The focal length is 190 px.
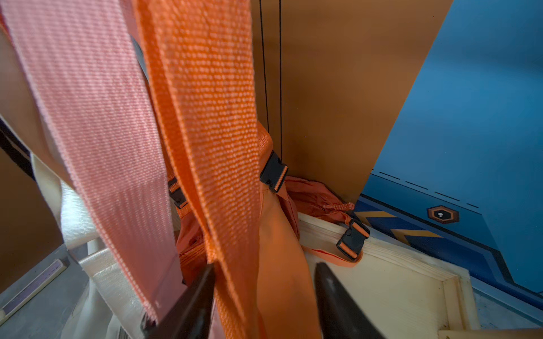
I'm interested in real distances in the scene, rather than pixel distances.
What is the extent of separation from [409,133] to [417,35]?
12.9 cm

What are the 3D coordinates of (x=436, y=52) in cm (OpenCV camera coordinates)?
(20.3, -12.5, 22.5)

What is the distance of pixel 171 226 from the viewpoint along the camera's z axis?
0.123 meters

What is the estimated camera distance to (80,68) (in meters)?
0.076

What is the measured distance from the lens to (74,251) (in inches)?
6.67

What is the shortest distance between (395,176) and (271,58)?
306 millimetres

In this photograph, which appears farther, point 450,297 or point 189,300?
point 450,297

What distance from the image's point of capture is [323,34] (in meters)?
0.276

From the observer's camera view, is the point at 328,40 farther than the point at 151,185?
Yes

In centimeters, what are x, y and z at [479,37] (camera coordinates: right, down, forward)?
(22.7, -12.6, 20.1)

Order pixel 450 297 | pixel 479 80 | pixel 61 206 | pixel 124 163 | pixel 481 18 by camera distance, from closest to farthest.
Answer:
pixel 124 163 → pixel 61 206 → pixel 481 18 → pixel 479 80 → pixel 450 297

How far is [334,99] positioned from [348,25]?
0.335 ft

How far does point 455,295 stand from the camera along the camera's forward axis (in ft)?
1.070

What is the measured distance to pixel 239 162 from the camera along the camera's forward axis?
0.256 feet

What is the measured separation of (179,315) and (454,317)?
1.525 feet

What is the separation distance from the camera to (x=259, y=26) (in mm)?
321

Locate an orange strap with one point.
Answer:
(211, 132)

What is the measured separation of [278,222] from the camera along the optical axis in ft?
0.991
